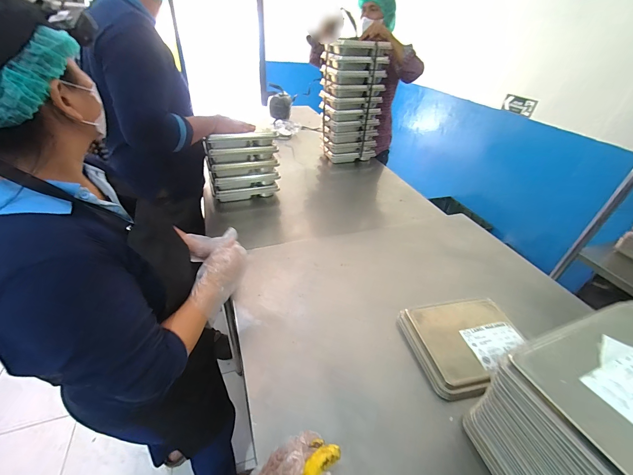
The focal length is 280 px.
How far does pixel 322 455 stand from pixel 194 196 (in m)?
1.082

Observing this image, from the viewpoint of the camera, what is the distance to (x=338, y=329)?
0.753m

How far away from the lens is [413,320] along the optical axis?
0.719 m

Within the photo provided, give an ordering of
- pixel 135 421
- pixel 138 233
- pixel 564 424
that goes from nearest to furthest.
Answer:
pixel 564 424 < pixel 138 233 < pixel 135 421

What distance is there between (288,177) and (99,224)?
1950 millimetres

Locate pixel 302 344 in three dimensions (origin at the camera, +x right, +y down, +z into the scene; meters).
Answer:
(-0.035, 0.263, 0.693)

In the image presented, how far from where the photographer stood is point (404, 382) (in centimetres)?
63.0

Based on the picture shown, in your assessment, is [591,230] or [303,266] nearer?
[303,266]

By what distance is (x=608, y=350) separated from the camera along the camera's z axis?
407 mm

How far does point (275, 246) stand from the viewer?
3.263 feet

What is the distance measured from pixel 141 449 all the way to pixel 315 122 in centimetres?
247.0

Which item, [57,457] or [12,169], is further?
[57,457]

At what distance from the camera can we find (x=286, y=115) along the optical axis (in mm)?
2379

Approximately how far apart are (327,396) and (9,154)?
664mm

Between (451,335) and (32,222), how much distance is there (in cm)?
82.0

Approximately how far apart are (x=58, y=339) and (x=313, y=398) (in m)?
0.457

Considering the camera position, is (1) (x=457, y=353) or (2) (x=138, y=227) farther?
(1) (x=457, y=353)

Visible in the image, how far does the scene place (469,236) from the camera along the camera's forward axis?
3.653 ft

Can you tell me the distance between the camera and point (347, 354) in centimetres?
68.9

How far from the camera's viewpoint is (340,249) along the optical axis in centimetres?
99.8

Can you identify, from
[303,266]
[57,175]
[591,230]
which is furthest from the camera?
[591,230]

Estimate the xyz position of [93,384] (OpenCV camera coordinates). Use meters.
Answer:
(-0.320, 0.211, 0.405)

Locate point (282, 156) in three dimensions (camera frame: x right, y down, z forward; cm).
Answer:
(-26.8, -64.4, 223.7)
